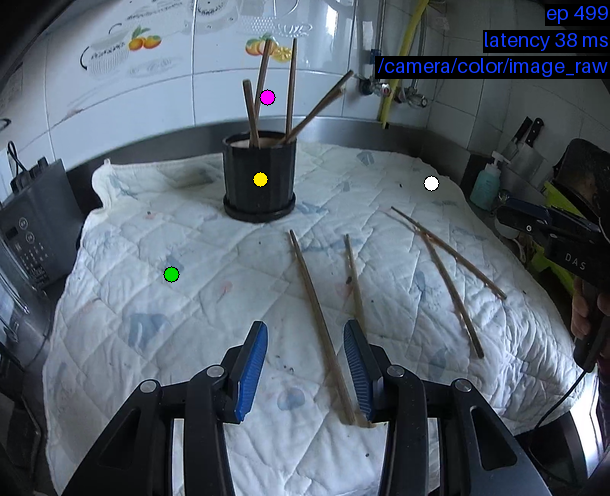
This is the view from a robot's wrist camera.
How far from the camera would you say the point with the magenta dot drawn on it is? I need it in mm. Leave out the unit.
382

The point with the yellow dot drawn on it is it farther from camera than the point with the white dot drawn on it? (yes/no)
No.

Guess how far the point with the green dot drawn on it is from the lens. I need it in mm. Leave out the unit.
242

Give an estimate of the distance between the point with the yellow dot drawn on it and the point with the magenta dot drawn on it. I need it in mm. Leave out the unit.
250

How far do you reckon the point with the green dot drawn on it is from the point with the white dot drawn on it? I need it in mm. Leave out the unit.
562

